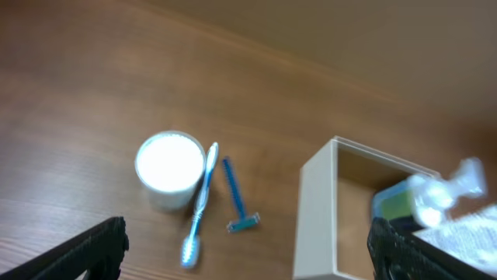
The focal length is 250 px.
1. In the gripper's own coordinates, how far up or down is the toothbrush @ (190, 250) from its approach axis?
Down by 18.8 cm
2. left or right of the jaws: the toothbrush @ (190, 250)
Left
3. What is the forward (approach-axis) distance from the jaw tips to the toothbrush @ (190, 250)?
15.0 cm
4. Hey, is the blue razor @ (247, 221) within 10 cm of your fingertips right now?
No
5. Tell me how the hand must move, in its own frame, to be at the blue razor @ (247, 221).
Left by 0.2 cm, down by 19.8 cm, forward by 21.0 cm
